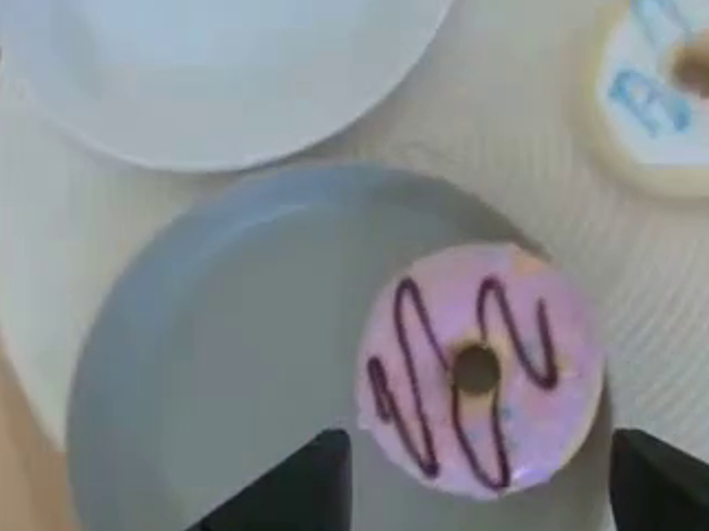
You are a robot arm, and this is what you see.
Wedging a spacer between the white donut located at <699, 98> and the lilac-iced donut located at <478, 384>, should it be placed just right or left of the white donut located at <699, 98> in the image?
left
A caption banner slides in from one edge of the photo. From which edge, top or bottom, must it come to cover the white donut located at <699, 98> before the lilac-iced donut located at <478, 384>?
top
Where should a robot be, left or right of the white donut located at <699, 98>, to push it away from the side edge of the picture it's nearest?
right
